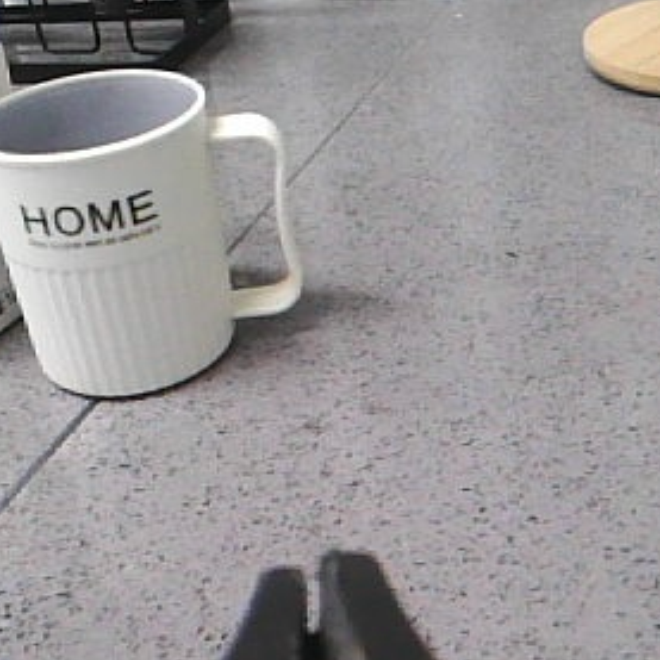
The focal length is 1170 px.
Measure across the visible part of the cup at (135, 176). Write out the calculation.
True size ≈ 11.5 cm
Endpoints: (100, 71), (200, 370)
Size in the image = sqrt((200 - 100)^2 + (370 - 71)^2) = 315 px
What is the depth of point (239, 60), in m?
0.73
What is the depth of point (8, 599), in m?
0.34
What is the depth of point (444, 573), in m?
0.33
